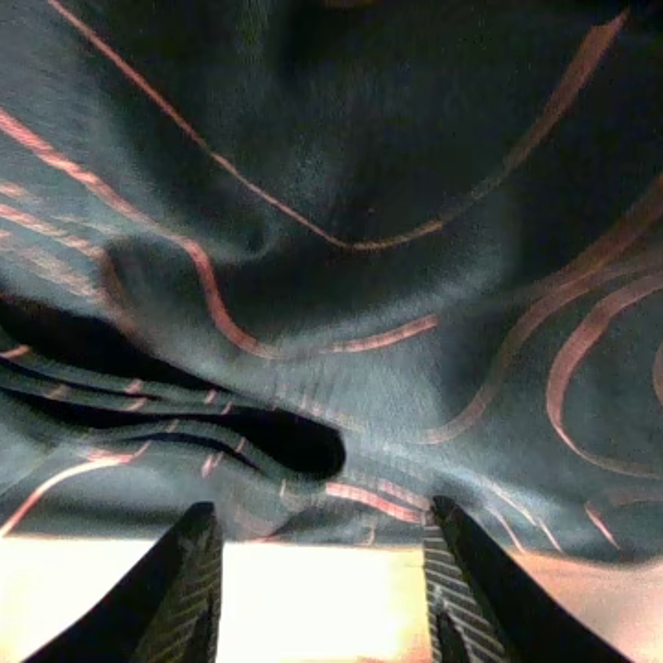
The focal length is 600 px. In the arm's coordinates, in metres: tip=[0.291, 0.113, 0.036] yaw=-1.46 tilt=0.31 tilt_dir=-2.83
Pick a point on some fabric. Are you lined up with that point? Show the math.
Fabric: pixel (310, 264)
Spot straight below the gripper: (305, 340)
Gap right in the image ≈ 0.001 m
Gap up in the image ≈ 0.019 m
Image right, in the arm's axes = (cos(yaw), sin(yaw)) = (cos(-1.46), sin(-1.46)) = (0.111, -0.994)
Image up, in the arm's axes = (-sin(yaw), cos(yaw)) = (0.994, 0.111)
Move = gap right * image right + gap up * image up = 0.001 * (0.111, -0.994) + 0.019 * (0.994, 0.111) = (0.019, 0.001) m
Goal = tip + move = (0.291, 0.113) + (0.019, 0.001) = (0.310, 0.114) m
Distance to move = sqrt(0.019^2 + 0.001^2) = 0.019 m
Lined up (within 0.02 m)? 0.019 < 0.02, so yes
